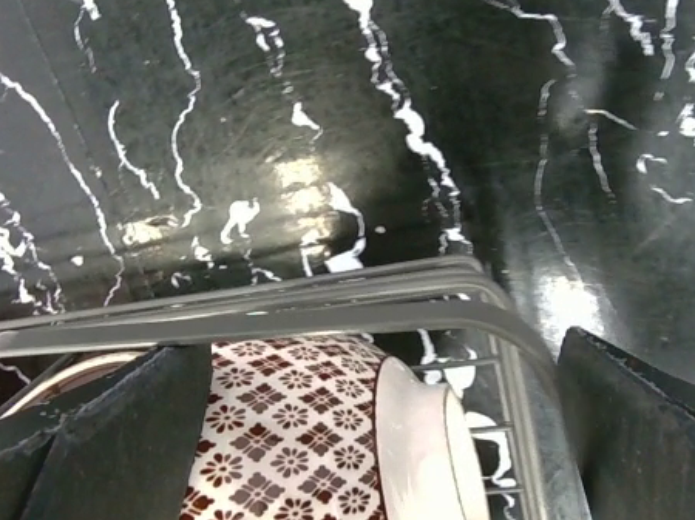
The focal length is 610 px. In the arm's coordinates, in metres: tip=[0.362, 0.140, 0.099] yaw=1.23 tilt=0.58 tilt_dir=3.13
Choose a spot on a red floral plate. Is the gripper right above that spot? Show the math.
Red floral plate: pixel (272, 486)
Spot straight below the gripper: (429, 238)
Gap right in the image ≈ -0.018 m
Gap up in the image ≈ -0.022 m
Image right, in the arm's axes = (cos(yaw), sin(yaw)) = (cos(1.23), sin(1.23)) = (0.334, 0.942)
Image up, in the arm's axes = (-sin(yaw), cos(yaw)) = (-0.942, 0.334)
Move = gap right · image right + gap up · image up = -0.018 · (0.334, 0.942) + (-0.022) · (-0.942, 0.334) = (0.015, -0.024) m
Target = tip + move = (0.362, 0.140) + (0.015, -0.024) = (0.377, 0.116) m
Length of the move = √(0.015² + (-0.024)²) = 0.028 m
Lined up (within 0.02 m)? 0.028 ≥ 0.02, so no
